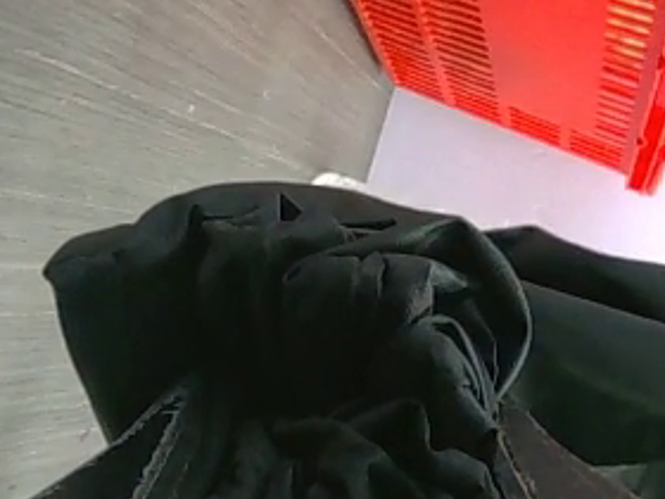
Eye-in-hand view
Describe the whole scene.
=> A bunched-up piece of dark cloth fills the lower part of the view. Behind it are a grey, streaked surface on the left and a pale surface on the right, with a bright red slotted plastic object in the upper right corner.
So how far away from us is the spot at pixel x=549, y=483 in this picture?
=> 9.3 cm
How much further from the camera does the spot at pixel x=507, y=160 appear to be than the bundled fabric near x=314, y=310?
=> 73.9 cm
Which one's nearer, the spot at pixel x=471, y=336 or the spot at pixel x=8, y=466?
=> the spot at pixel x=471, y=336
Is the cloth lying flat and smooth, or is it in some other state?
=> Crumpled and bunched up
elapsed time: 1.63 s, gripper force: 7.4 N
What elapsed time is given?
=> The elapsed time given is 1.63 s.
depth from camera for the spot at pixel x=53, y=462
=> 46.0 cm
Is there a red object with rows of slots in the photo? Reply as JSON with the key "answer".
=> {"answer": "yes"}
